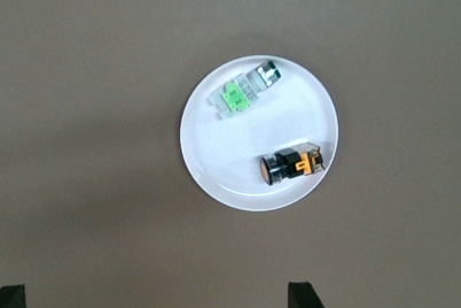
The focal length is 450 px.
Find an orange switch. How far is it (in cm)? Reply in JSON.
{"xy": [292, 166], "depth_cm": 50.9}
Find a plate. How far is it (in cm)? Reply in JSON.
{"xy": [212, 155], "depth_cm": 54.3}
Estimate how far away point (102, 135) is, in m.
0.546
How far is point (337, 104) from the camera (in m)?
0.532
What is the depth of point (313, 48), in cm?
52.2
